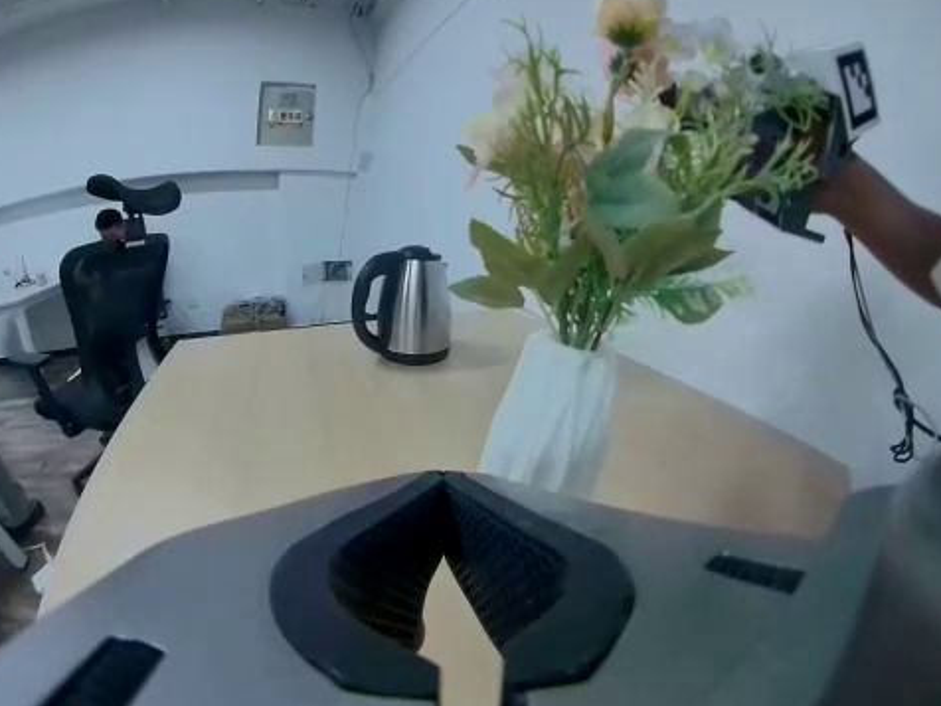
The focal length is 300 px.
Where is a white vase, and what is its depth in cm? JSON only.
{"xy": [550, 428], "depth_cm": 12.1}
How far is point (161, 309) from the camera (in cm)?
179.9
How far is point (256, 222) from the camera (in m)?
2.18
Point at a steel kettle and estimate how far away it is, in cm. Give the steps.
Location: (414, 307)
Opposite edges: (352, 305), (449, 305)
Size in pixels = 449 - 352 = 97 px
True size ≈ 18.2 cm
Depth = focal length * true size / size in pixels = 300 * 18.2 / 97 = 56.3 cm
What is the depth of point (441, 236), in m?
1.38
